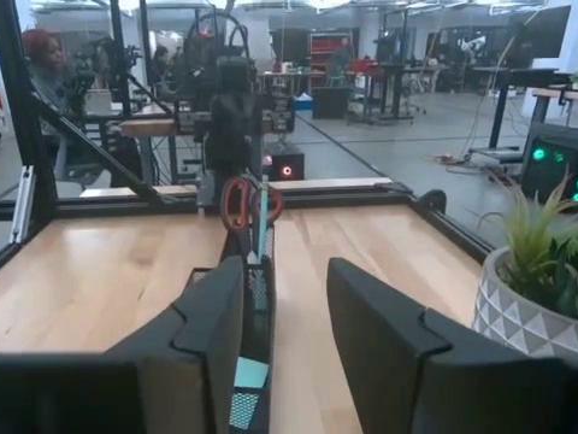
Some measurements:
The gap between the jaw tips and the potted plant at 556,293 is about 24.4 cm.
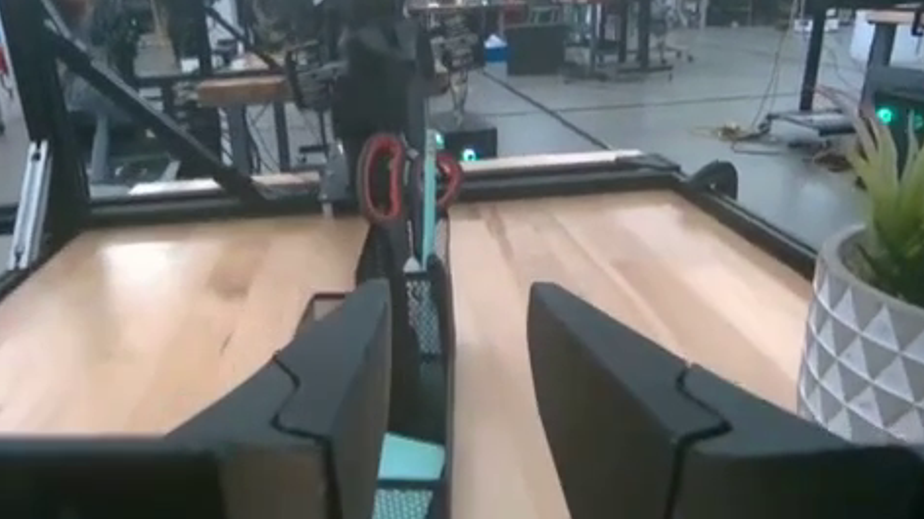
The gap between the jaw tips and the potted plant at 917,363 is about 22.5 cm.
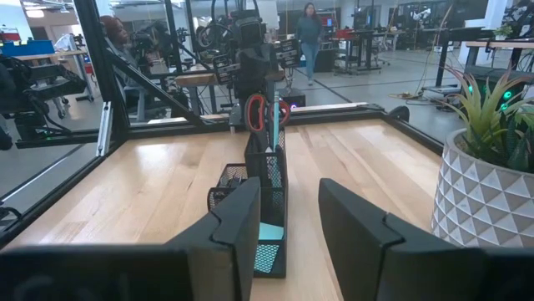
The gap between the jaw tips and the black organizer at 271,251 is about 22.0 cm.
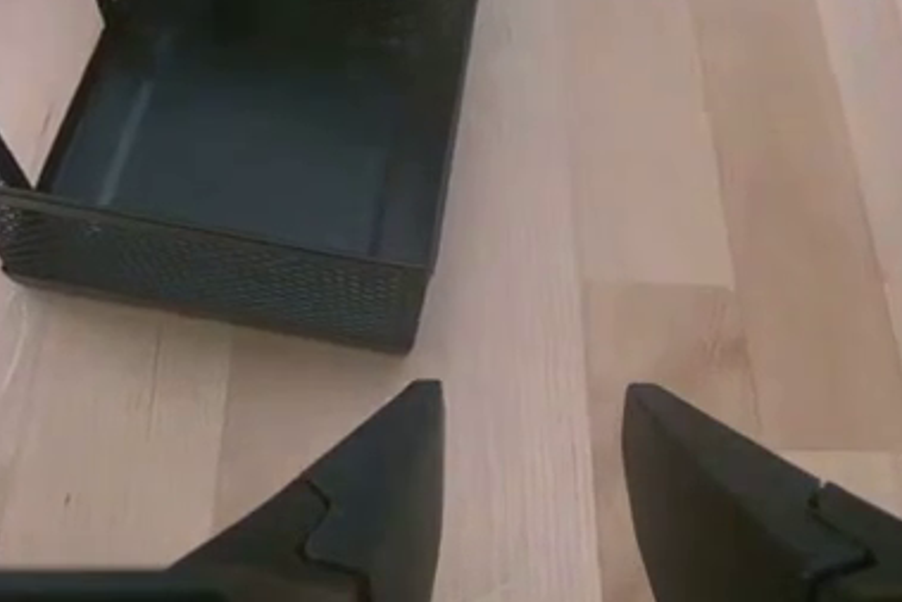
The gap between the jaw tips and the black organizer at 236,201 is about 13.3 cm.
